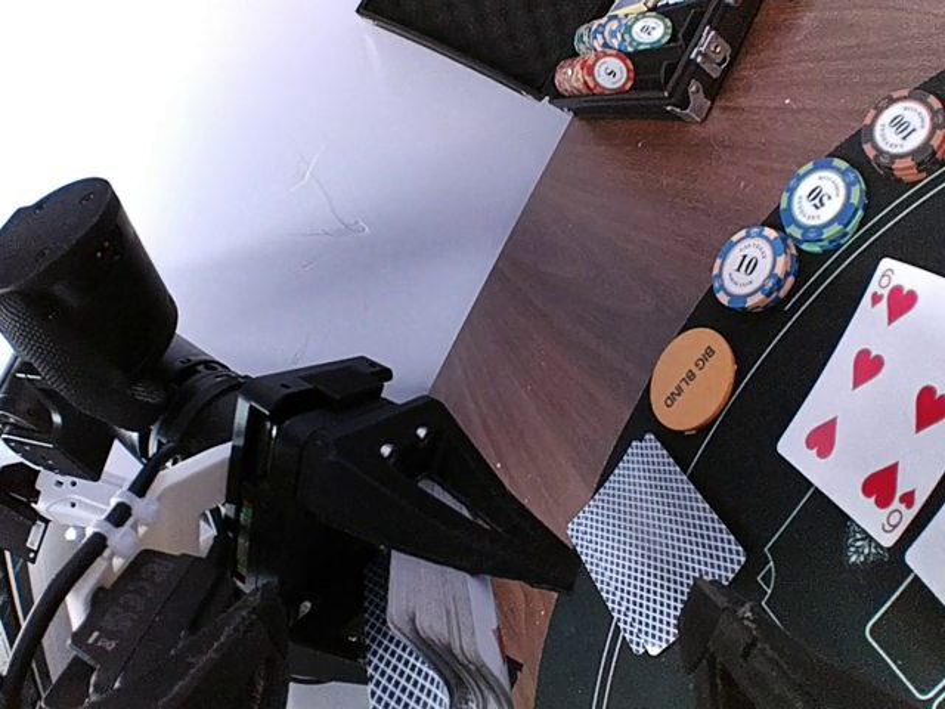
[request] In the tool frame, what's the up-or-down component of the offset to the face-up heart card from the tool axis? Tell me briefly.
[reply] Looks like 0.008 metres up.
[request] Which way to the orange disc from the tool tip, left or right? Tell me briefly.
[reply] From what I can see, right.
[request] What's the z-distance of the orange disc from the camera? Tell me briefly.
[reply] 0.211 metres or so.
